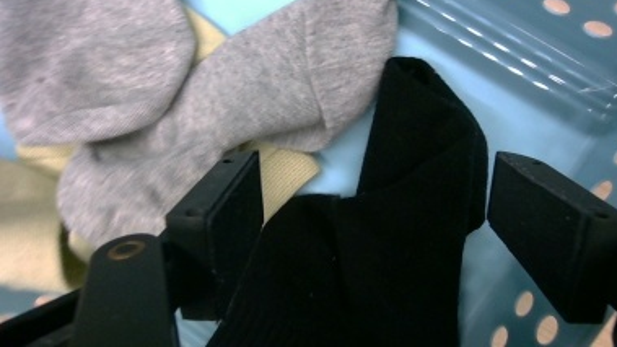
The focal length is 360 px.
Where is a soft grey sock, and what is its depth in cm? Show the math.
Pixel: (280, 88)
Endpoints: (81, 235), (395, 5)
Span in the image = sqrt((395 - 81)**2 + (235 - 5)**2) = 389 px
Real span ~ 13.5 cm
Depth = focal length * real span / span in the image = 360 * 13.5 / 389 = 12.5 cm
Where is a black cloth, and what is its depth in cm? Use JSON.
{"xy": [350, 282], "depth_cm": 12.7}
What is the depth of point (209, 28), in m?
0.146
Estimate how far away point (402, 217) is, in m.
0.123
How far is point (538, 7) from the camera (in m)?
0.119
